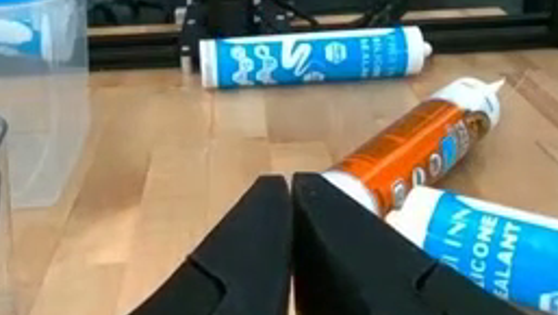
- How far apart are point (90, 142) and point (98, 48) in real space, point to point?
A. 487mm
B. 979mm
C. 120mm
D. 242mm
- D
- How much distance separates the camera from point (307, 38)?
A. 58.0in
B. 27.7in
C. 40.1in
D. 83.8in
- B
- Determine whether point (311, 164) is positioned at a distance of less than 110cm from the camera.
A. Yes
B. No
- A
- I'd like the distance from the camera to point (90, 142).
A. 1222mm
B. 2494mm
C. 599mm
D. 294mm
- C
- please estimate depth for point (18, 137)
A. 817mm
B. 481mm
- B
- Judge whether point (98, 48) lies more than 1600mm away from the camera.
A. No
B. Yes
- A
